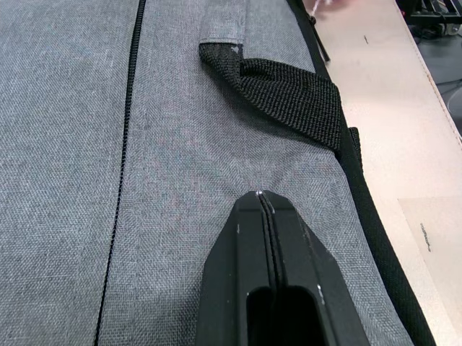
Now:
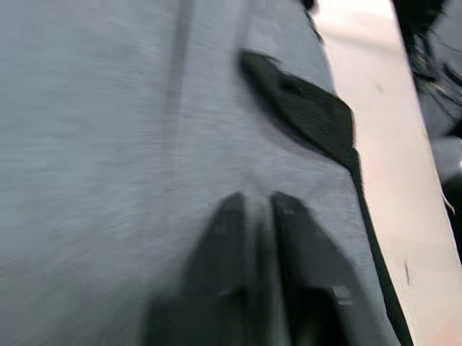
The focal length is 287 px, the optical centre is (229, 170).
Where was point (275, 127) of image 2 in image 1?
[235, 114]
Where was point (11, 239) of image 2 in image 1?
out of view
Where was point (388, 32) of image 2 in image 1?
out of view
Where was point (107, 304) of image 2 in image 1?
out of view
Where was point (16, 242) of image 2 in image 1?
out of view
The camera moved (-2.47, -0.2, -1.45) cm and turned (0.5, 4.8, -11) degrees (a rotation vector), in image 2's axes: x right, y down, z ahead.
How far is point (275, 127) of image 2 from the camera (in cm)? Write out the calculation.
Same point in image 1: (235, 114)
Lens distortion: small
With the camera's turn undone = (235, 114) rotated by (-0.5, -4.8, 11) degrees = (221, 116)
Parallax in x = 221 - 275 = -54 px
Pixels from centre = 221 - 229 = -8 px
Depth = (focal length * move right - pixels from centre * move ahead) / parallax = (287 * (-2.47) - (-8) * (-1.45)) / (-54) = (-708.89 - 11.6) / (-54) = -720.49 / (-54) = 13.3 cm
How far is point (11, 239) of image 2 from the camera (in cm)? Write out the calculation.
Same point in image 1: out of view, so can't triangulate
Estimated depth ≈ 8.1 cm
